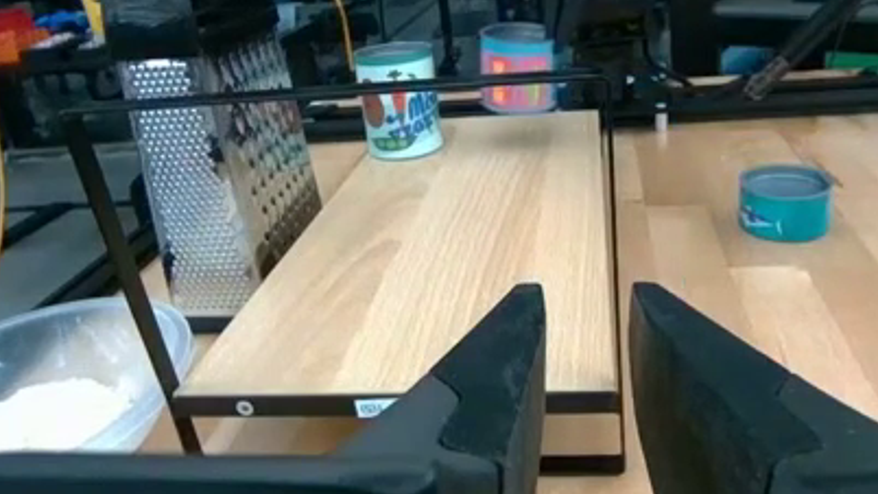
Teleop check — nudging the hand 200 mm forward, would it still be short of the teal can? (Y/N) Y
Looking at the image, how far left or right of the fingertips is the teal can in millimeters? 182 mm right
